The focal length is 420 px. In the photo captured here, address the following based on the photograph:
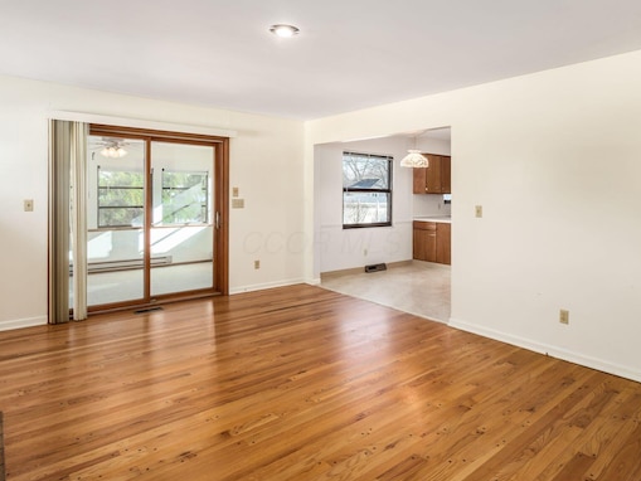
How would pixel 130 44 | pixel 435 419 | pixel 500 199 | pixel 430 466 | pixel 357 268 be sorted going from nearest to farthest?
pixel 430 466 < pixel 435 419 < pixel 130 44 < pixel 500 199 < pixel 357 268

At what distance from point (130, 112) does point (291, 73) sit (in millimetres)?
2123

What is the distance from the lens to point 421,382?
2999mm

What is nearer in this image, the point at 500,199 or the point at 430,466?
the point at 430,466

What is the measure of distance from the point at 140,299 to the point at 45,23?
10.5 ft

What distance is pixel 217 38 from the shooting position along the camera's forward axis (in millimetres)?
2886

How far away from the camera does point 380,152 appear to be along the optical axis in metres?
7.50

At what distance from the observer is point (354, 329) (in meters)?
4.22

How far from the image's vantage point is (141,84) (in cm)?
420

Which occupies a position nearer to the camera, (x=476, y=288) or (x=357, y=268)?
(x=476, y=288)

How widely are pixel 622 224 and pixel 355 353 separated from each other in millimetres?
2279

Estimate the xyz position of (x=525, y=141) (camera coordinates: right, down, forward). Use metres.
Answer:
(1.79, -0.86, 3.64)

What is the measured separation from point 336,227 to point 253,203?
168 cm

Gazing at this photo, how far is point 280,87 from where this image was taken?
4.19 m

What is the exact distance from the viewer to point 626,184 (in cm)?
308

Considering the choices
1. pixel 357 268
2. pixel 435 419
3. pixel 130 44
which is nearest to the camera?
pixel 435 419

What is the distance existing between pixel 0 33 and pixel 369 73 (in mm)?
2757

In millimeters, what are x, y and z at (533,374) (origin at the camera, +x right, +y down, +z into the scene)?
(1613, 1016, 3156)

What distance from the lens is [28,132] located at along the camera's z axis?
13.5 feet

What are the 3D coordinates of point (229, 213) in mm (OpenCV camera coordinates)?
(-1207, -361, 5574)

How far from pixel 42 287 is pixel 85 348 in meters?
1.11

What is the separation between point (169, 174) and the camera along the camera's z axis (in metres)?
5.22

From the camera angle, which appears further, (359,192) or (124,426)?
(359,192)
